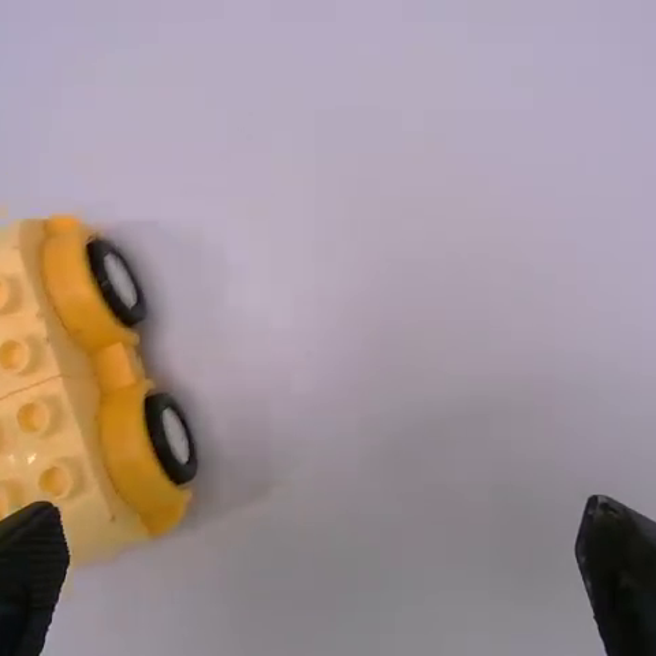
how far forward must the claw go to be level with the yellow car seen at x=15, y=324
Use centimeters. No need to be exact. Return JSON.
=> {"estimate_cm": 5}
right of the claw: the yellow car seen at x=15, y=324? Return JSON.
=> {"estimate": false}
